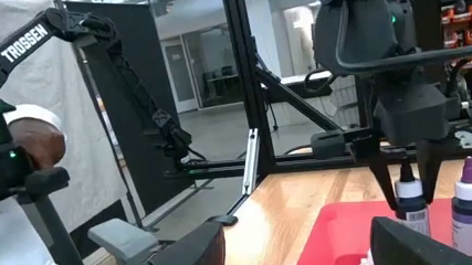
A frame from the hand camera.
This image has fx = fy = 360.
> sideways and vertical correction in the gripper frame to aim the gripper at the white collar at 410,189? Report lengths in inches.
5.2 in to the right / 3.4 in down.
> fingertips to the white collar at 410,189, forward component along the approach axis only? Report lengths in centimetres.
22.7 cm.
